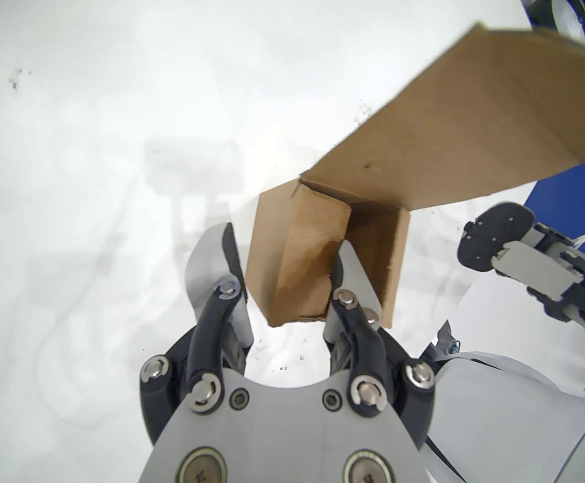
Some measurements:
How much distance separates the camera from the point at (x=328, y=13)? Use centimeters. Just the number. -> 18
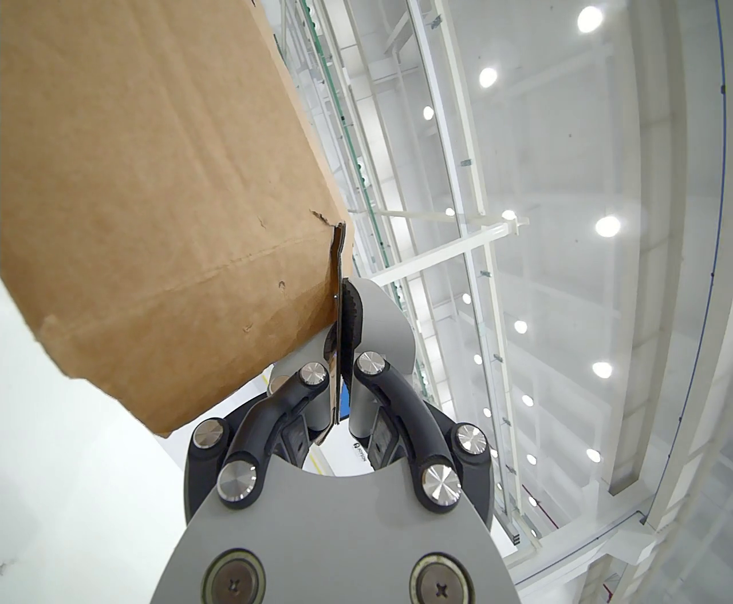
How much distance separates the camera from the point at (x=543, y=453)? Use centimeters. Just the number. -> 499
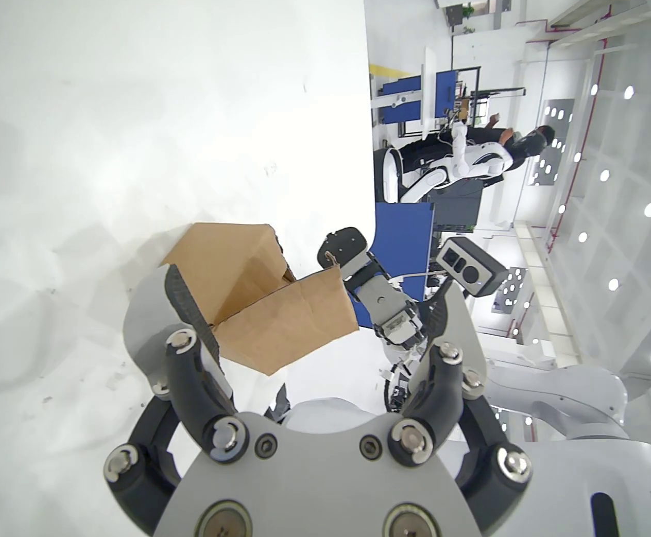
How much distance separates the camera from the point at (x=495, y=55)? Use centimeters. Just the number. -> 498
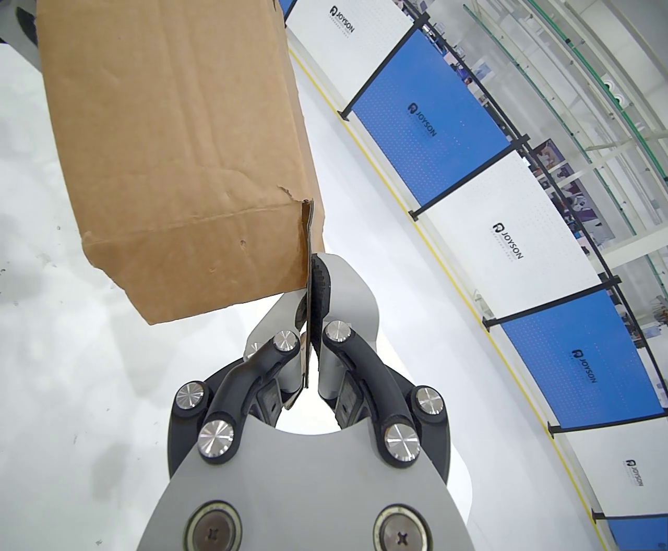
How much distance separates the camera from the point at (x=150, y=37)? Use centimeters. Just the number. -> 9
